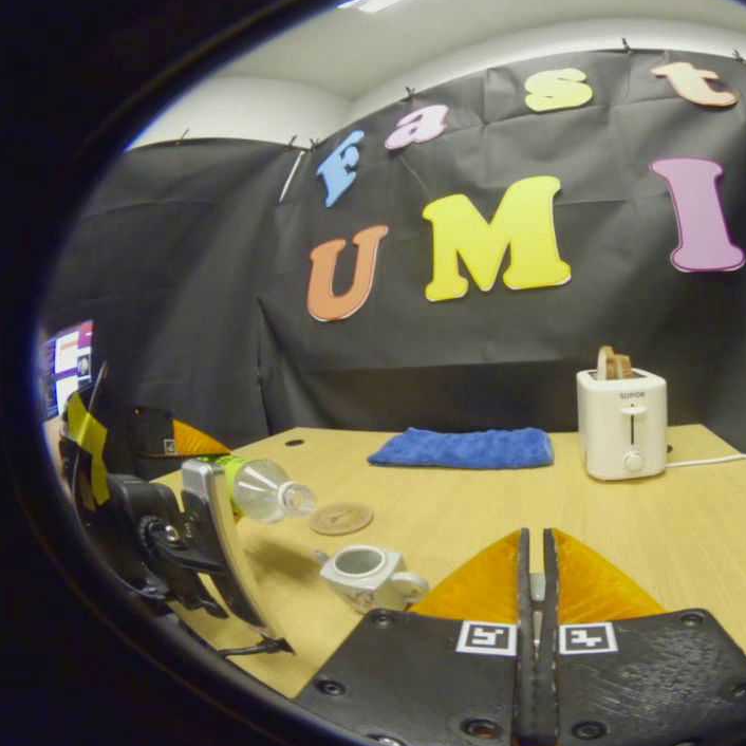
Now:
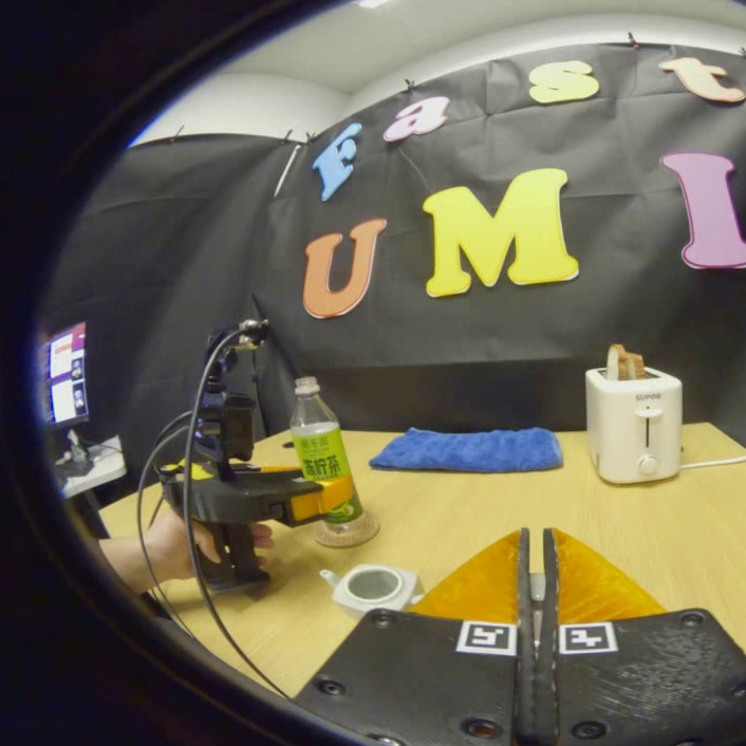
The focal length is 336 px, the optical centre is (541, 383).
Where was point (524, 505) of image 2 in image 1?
[514, 501]
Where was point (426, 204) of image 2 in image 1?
[425, 211]
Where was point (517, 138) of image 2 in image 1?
[513, 146]
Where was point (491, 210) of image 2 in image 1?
[488, 217]
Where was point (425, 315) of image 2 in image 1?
[424, 318]
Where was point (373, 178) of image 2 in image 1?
[375, 185]
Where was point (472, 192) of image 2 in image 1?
[470, 200]
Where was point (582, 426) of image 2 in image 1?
[574, 426]
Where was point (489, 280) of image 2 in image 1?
[485, 285]
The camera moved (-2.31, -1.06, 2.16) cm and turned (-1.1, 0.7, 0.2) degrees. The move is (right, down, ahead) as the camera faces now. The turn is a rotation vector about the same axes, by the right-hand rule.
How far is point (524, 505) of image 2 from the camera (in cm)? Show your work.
Same point in image 1: (514, 501)
Lens distortion: too large to triangulate
Depth ≈ 42.9 cm
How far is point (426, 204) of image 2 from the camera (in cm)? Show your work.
Same point in image 1: (425, 211)
Lens distortion: too large to triangulate
Depth ≈ 72.5 cm
